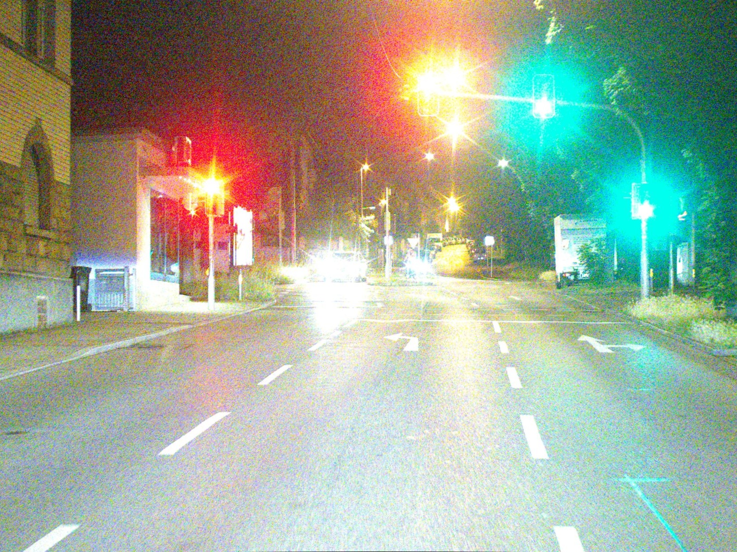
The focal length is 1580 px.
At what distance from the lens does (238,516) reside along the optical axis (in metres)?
9.22

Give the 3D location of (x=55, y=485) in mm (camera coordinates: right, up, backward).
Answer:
(-2065, -1376, -10441)

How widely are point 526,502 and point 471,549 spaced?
1605 mm

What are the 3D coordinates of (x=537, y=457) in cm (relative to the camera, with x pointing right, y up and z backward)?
(129, -137, -1203)

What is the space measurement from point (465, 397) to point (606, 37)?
12493 millimetres

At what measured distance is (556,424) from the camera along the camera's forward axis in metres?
14.3

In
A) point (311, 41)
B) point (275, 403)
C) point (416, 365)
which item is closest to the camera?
point (275, 403)

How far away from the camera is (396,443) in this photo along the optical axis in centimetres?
1278

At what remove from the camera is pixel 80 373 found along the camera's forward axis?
19.8m

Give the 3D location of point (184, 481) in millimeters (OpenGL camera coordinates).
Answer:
(-1245, -1382, -10689)

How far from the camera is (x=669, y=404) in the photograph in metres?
16.2

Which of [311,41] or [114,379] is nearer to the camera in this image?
[114,379]

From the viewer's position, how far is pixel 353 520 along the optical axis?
911 centimetres

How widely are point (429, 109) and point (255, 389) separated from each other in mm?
22562

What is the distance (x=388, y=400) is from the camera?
1648cm

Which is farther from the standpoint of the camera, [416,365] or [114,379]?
[416,365]

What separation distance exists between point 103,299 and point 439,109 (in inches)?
377

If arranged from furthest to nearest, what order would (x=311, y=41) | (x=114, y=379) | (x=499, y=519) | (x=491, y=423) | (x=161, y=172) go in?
1. (x=311, y=41)
2. (x=161, y=172)
3. (x=114, y=379)
4. (x=491, y=423)
5. (x=499, y=519)

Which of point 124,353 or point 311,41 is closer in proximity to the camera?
point 124,353

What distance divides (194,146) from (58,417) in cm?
2613

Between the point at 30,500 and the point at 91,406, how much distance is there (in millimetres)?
5837

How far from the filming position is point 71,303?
95.6ft

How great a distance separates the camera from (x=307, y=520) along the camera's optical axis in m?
9.08
